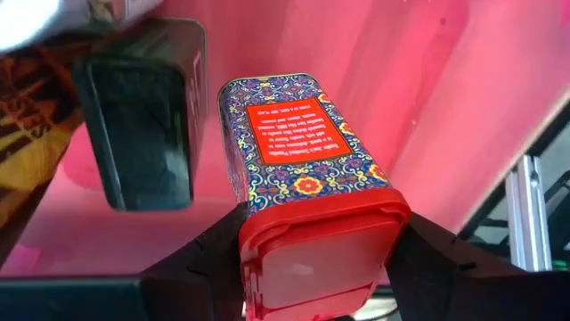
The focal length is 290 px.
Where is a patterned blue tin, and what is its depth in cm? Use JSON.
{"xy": [298, 146], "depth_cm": 9.0}
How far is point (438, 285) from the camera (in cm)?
6.7
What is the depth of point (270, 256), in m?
0.072
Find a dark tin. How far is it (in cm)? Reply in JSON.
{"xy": [142, 116], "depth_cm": 8.9}
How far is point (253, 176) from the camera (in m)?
0.082
